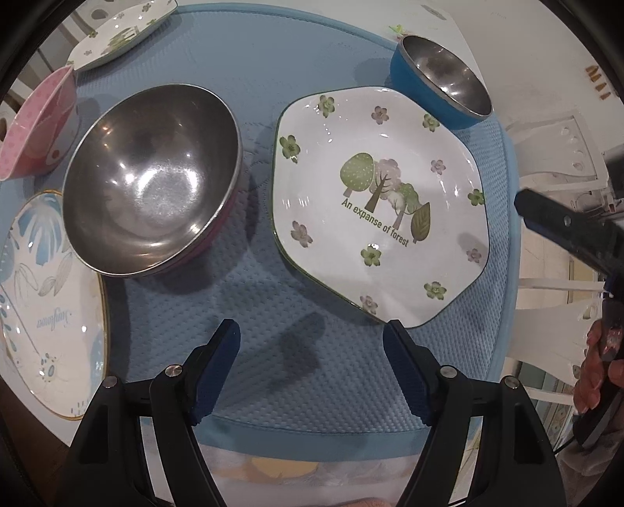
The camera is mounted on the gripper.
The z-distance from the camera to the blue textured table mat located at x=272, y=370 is 16.2 centimeters.
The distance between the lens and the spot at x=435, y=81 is 18.9 centimeters.
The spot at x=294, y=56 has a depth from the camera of 19.2 centimeters.
